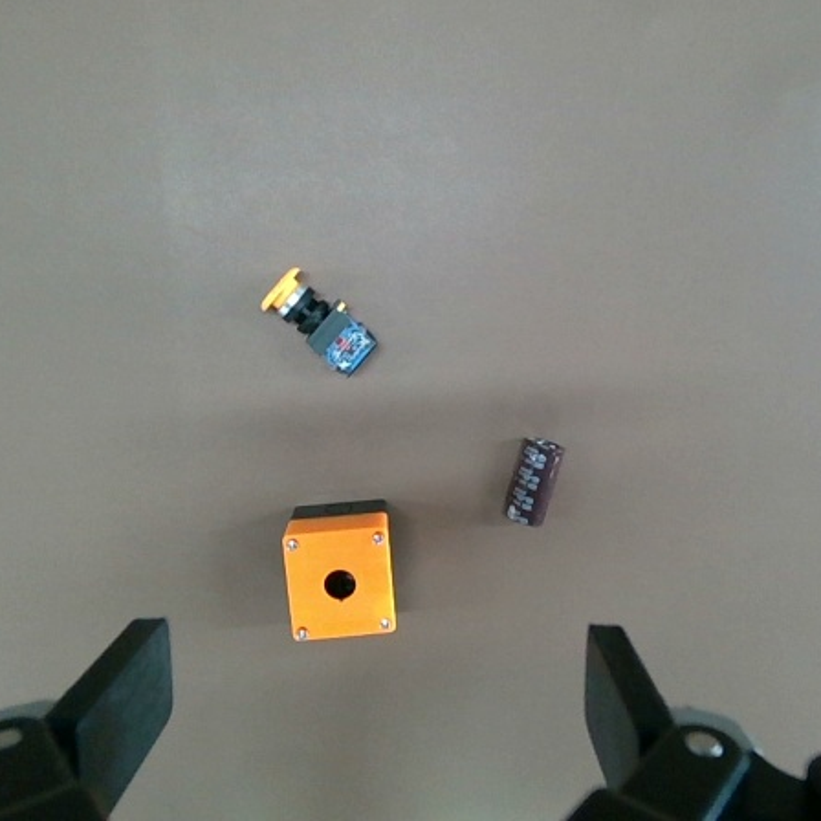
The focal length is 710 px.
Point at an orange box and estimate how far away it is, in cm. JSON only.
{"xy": [339, 574], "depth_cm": 49.9}
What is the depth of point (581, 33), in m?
0.50
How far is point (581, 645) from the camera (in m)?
0.57
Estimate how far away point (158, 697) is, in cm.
14.6
